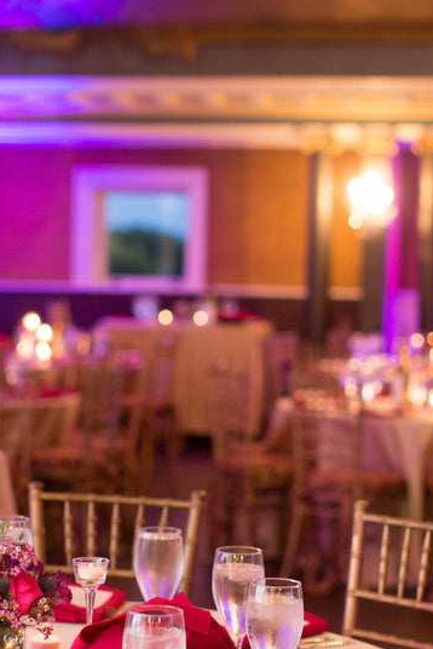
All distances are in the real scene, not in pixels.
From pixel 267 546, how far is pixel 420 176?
274 inches

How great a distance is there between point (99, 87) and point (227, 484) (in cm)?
631

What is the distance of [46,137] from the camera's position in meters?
14.5

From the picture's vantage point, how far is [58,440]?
25.1 ft

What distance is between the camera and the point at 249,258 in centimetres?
1505

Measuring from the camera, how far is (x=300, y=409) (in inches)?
258

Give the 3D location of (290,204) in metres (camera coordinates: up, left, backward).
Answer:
(1.36, -0.84, -14.90)

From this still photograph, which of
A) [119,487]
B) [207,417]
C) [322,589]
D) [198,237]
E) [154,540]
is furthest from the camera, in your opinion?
[198,237]

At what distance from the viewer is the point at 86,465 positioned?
703 centimetres

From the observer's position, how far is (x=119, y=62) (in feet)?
40.5

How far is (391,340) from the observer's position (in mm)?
13471

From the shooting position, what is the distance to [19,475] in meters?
6.29

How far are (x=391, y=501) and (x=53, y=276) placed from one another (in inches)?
362

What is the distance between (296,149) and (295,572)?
8.72 meters

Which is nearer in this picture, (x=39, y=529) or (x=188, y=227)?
(x=39, y=529)

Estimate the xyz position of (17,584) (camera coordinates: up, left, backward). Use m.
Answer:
(-0.41, 0.32, -2.04)

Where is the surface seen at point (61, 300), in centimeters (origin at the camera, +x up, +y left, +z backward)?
(27, 180, -1504)

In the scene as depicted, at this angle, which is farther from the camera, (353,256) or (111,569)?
(353,256)

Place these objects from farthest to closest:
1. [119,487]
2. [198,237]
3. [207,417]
[198,237] → [207,417] → [119,487]

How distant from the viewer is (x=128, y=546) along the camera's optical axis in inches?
271

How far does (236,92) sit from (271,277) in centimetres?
323

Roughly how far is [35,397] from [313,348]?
579 centimetres

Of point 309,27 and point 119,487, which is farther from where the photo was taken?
point 309,27
